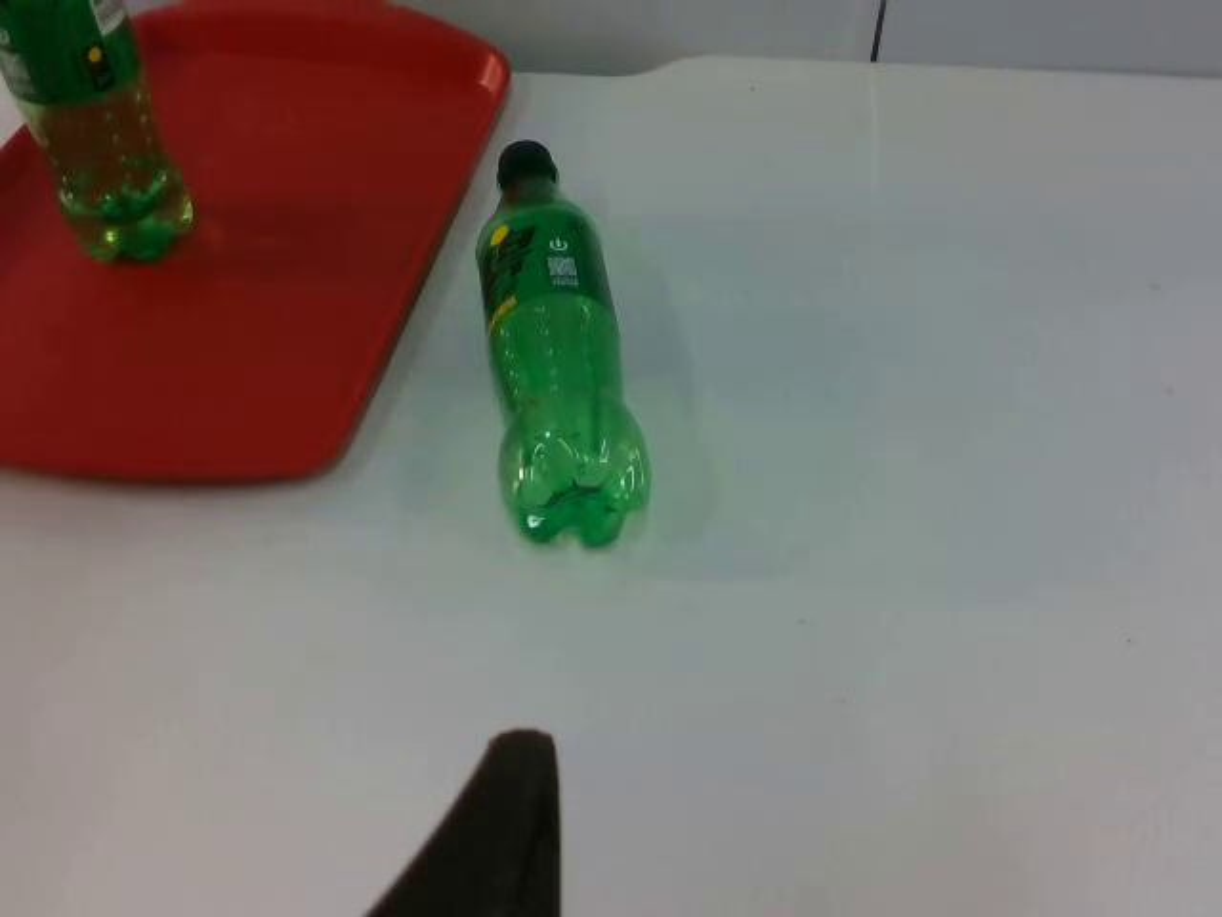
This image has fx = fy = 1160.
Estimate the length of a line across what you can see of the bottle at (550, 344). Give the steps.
Actual size ≈ 5.5 cm
Endpoints: (492, 351), (617, 337)
Size in pixels = √((617 − 492)² + (351 − 337)²) = 126 px
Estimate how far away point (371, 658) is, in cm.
45.4
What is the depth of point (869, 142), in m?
0.672
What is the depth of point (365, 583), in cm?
47.7
